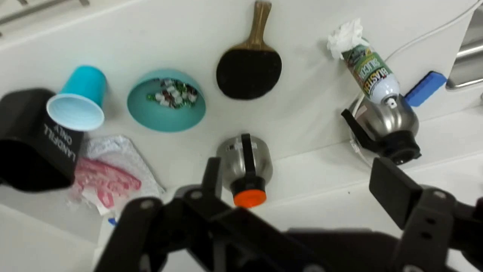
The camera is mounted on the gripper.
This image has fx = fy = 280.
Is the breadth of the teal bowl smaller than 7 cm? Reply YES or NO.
NO

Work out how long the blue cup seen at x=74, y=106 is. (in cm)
Approximately 12.3 cm

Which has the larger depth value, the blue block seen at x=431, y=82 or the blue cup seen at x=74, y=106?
The blue block

